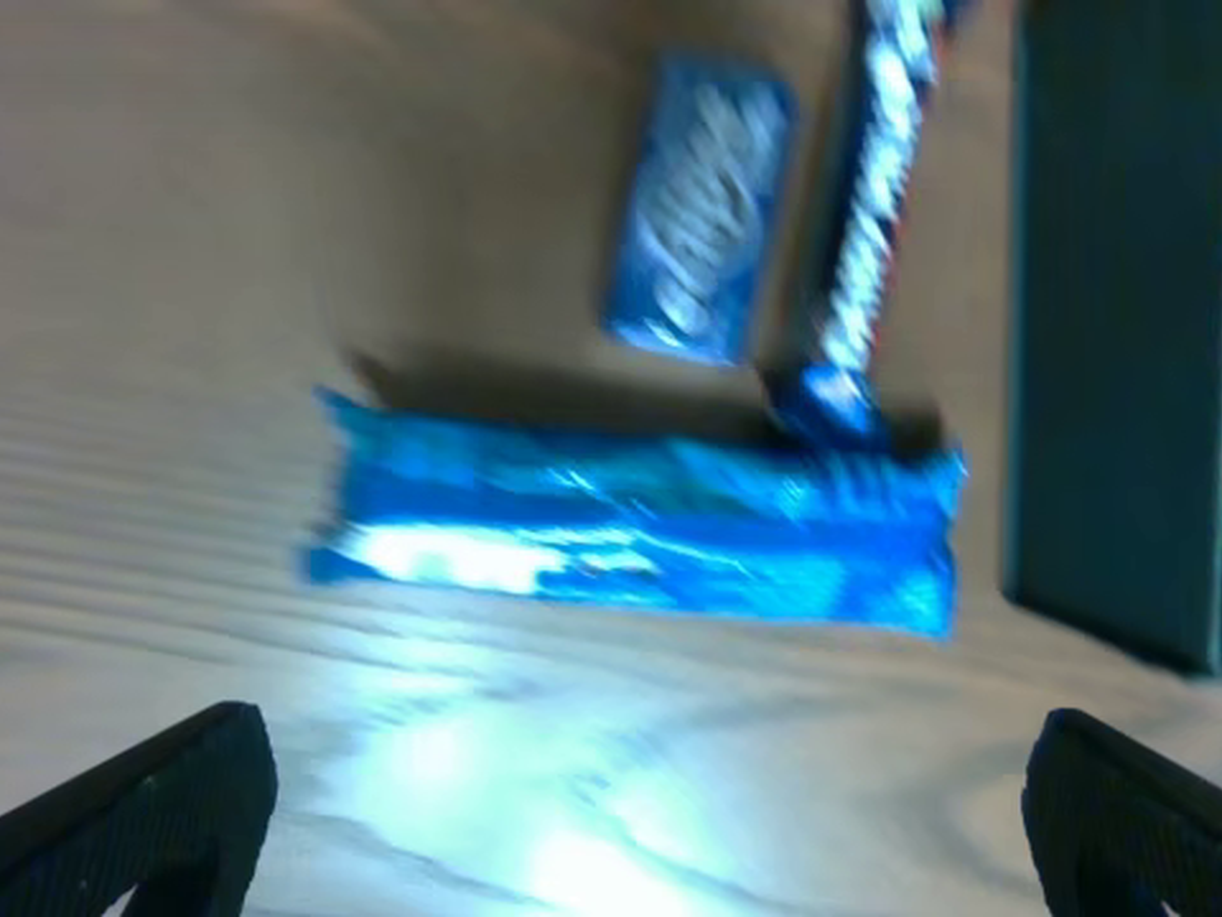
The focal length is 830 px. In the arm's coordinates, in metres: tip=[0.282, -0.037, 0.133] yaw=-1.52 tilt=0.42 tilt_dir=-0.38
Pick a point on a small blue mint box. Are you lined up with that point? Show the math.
Small blue mint box: at (706, 189)
Where the gripper would land: (556, 560)
Offset right in the image ≈ 0.041 m
Offset up in the image ≈ 0.095 m
Image right, in the arm's axes = (cos(yaw), sin(yaw)) = (cos(-1.52), sin(-1.52)) = (0.051, -0.999)
Image up, in the arm's axes = (-sin(yaw), cos(yaw)) = (0.999, 0.051)
Move = offset right × image right + offset up × image up = 0.041 × (0.051, -0.999) + 0.095 × (0.999, 0.051) = (0.097, -0.036) m
New position = tip + move = (0.282, -0.037) + (0.097, -0.036) = (0.379, -0.073) m
Distance to move = √(0.097² + (-0.036)²) = 0.103 m
Lined up (within 0.02 m)? 0.103 ≥ 0.02, so no
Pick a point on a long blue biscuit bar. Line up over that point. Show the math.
Long blue biscuit bar: at (663, 523)
Where the gripper would land: (556, 560)
Offset right in the image ≈ 0.025 m
Offset up in the image ≈ 0.009 m
Image right, in the arm's axes = (cos(yaw), sin(yaw)) = (cos(-1.52), sin(-1.52)) = (0.051, -0.999)
Image up, in the arm's axes = (-sin(yaw), cos(yaw)) = (0.999, 0.051)
Move = offset right × image right + offset up × image up = 0.025 × (0.051, -0.999) + 0.009 × (0.999, 0.051) = (0.010, -0.025) m
New position = tip + move = (0.282, -0.037) + (0.010, -0.025) = (0.292, -0.062) m
Distance to move = √(0.010² + (-0.025)²) = 0.027 m
Lined up before the move (within 0.02 m)? 0.027 ≥ 0.02, so no
